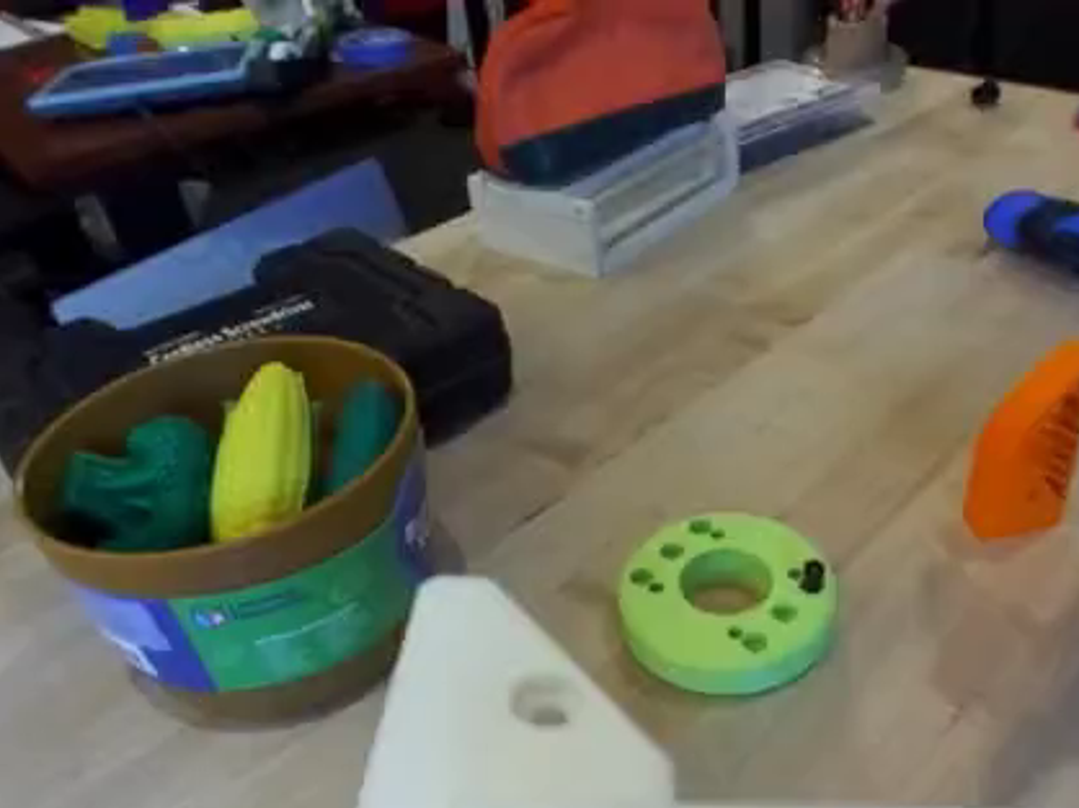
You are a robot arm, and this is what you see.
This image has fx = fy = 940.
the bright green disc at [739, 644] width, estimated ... 8.5 centimetres
